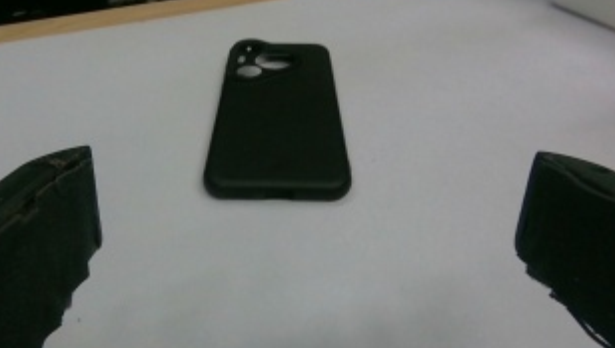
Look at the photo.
<question>So how far away from us is the black phone case @ (x=274, y=121) in this picture (cm)? Number only.</question>
<answer>26.0</answer>
<question>Less than 10 cm between the lens and the surface at (x=232, y=113)? (yes/no)</question>
<answer>no</answer>
<question>Which is nearer to us in this shot, the surface at (x=52, y=229) or the surface at (x=218, y=301)?</question>
<answer>surface at (x=52, y=229)</answer>
<question>Work out how far the surface at (x=108, y=299) is from the camera's viewpoint. (Unit: cm) Number only.</question>
<answer>17.8</answer>
<question>Tell me the distance from the viewpoint to the surface at (x=544, y=323). (Unit: cm) Number only.</question>
<answer>18.5</answer>
<question>How far is the surface at (x=288, y=255) from me, looking through this camera (cm)? Number only.</question>
<answer>20.1</answer>
